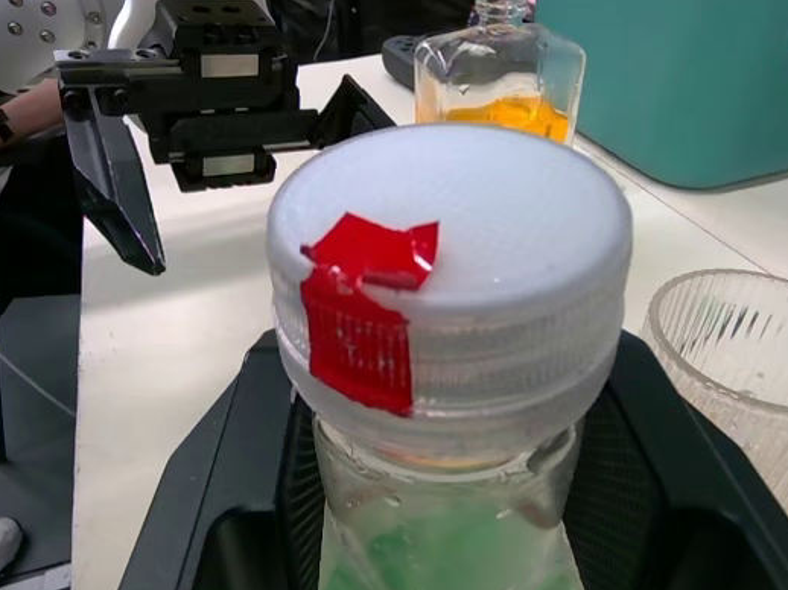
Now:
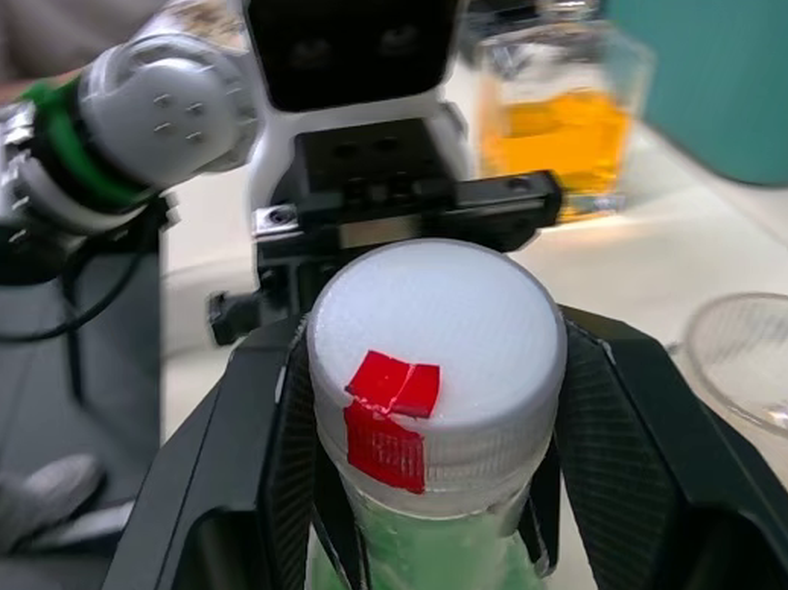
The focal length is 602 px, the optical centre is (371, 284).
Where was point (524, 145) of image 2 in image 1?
hidden
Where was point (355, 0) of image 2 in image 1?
moved
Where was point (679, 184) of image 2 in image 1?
hidden
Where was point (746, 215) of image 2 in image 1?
[682, 216]
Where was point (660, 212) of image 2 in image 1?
hidden
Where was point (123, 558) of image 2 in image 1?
on the gripper
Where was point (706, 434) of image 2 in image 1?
on the gripper
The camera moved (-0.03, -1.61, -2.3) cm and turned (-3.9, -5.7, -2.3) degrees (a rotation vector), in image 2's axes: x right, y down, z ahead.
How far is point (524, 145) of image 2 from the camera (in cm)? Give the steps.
Same point in image 1: hidden, so can't triangulate
Depth by eye ≈ 37.5 cm
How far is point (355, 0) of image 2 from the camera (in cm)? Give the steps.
Same point in image 1: it moved, so can't triangulate
Depth by eye ≈ 10.6 cm
